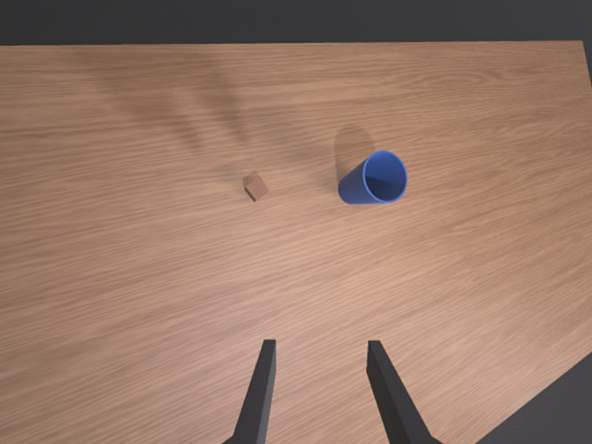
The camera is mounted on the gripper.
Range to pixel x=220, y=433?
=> 15 inches
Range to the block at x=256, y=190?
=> 16 inches
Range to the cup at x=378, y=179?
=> 17 inches
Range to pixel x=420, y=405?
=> 19 inches
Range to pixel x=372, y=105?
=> 20 inches
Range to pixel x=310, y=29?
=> 50 inches
